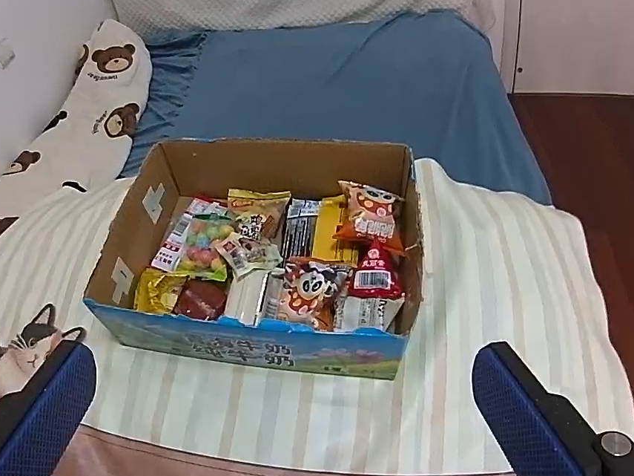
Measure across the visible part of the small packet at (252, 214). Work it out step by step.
Physical size: about 6.6 cm
Edges: (230, 213), (282, 216)
Apparent size = sqrt((282 - 230)^2 + (216 - 213)^2) = 52 px
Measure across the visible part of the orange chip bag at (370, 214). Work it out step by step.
Physical size: about 6.3 cm
Edges: (365, 241), (377, 188)
Apparent size = sqrt((377 - 365)^2 + (241 - 188)^2) = 54 px
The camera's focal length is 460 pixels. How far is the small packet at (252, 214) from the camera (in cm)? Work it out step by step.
Distance from the camera = focal length * physical size / apparent size = 460 * 6.6 / 52 = 58.4 cm
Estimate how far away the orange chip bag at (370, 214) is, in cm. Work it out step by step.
Distance from the camera = focal length * physical size / apparent size = 460 * 6.3 / 54 = 53.7 cm
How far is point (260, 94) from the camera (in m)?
1.415
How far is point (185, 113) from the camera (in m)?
1.436
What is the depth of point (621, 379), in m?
0.393
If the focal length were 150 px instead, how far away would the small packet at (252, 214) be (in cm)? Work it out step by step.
Distance from the camera = focal length * physical size / apparent size = 150 * 6.6 / 52 = 19.0 cm
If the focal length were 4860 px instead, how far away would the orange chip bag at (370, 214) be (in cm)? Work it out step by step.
Distance from the camera = focal length * physical size / apparent size = 4860 * 6.3 / 54 = 567.0 cm
